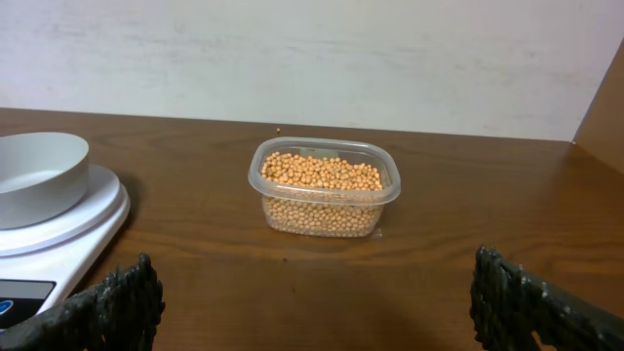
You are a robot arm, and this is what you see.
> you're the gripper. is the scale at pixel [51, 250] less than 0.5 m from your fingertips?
yes
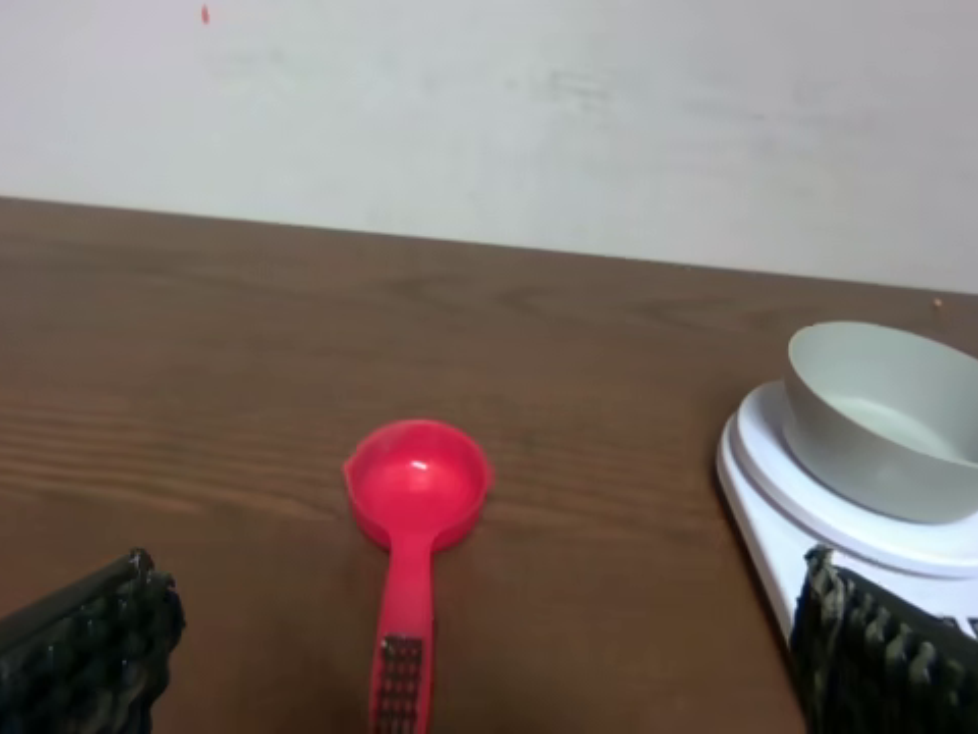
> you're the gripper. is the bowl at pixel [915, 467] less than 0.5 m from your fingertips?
yes
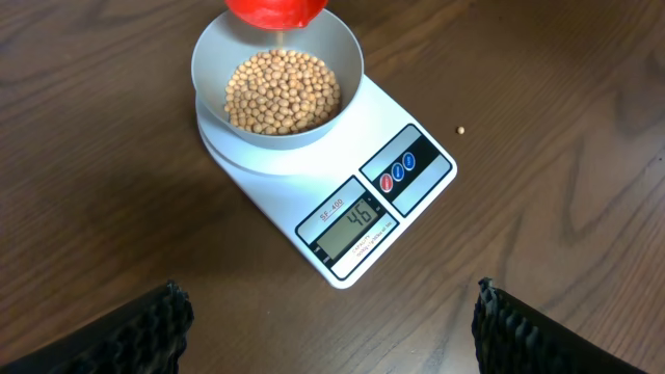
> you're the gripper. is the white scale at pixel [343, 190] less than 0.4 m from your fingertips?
yes
